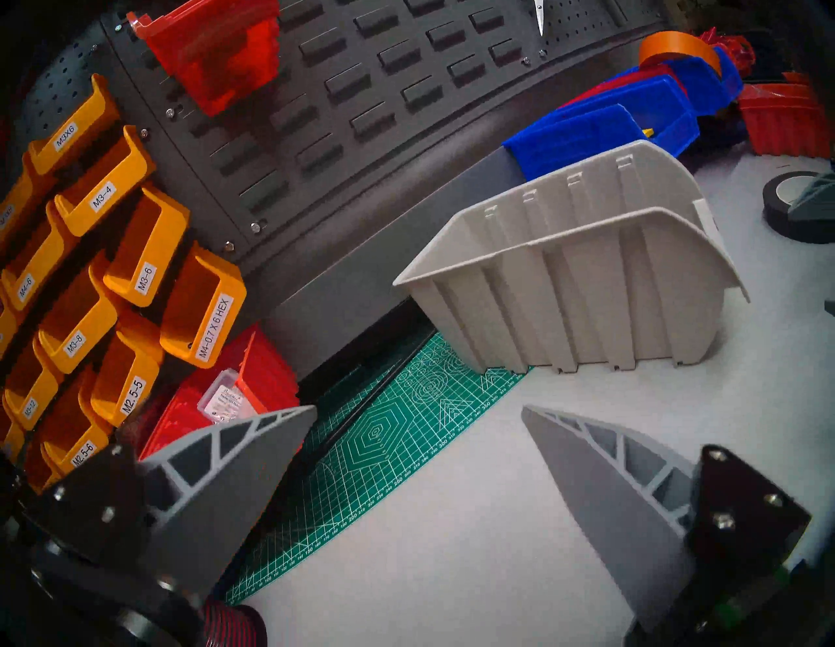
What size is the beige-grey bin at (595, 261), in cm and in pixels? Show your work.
Real size ≈ 23.0 cm
Edges: (448, 342), (716, 227)
Apparent size = √((716 - 448)² + (342 - 227)²) = 292 px
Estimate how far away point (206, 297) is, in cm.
31.2
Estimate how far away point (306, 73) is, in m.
0.304
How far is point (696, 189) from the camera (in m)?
0.217
